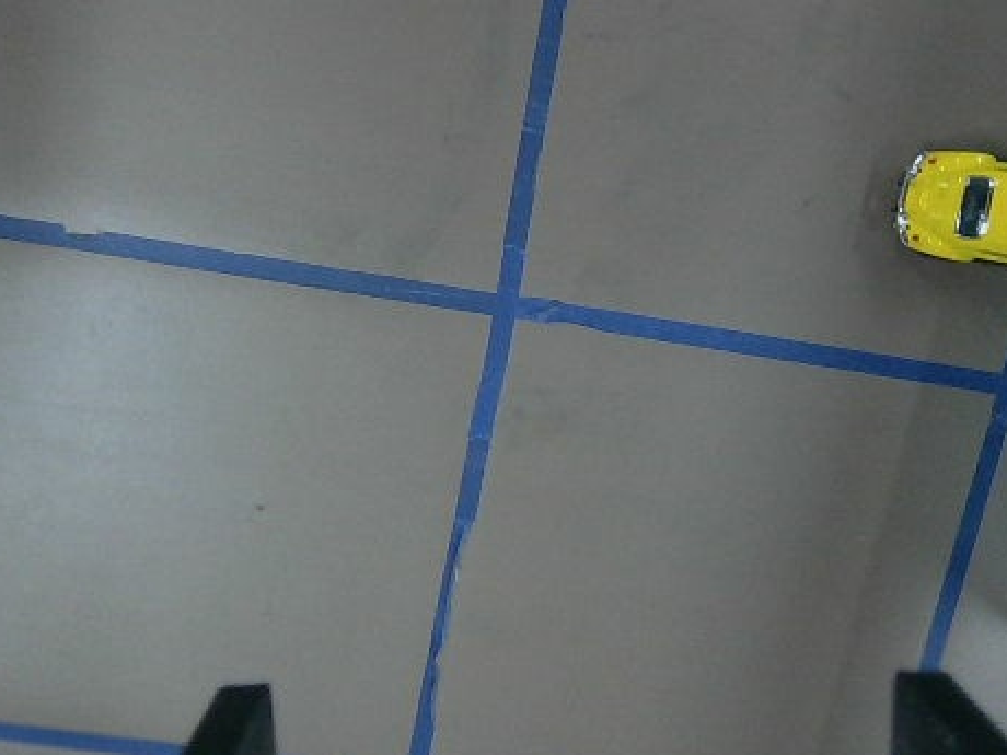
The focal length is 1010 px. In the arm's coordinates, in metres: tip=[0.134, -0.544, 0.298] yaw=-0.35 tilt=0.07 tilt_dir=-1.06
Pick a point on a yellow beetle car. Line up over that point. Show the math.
Yellow beetle car: pixel (966, 206)
Where the gripper would land: (495, 369)
Offset right in the image ≈ 0.199 m
Offset up in the image ≈ 0.072 m
Image right, in the arm's axes = (cos(yaw), sin(yaw)) = (cos(-0.35), sin(-0.35)) = (0.939, -0.343)
Image up, in the arm's axes = (-sin(yaw), cos(yaw)) = (0.343, 0.939)
Move = offset right × image right + offset up × image up = 0.199 × (0.939, -0.343) + 0.072 × (0.343, 0.939) = (0.212, -0.001) m
Target = tip + move = (0.134, -0.544) + (0.212, -0.001) = (0.346, -0.545) m
Distance to move = √(0.212² + (-0.001)²) = 0.212 m
Already lined up (within 0.02 m)? 0.212 ≥ 0.02, so no
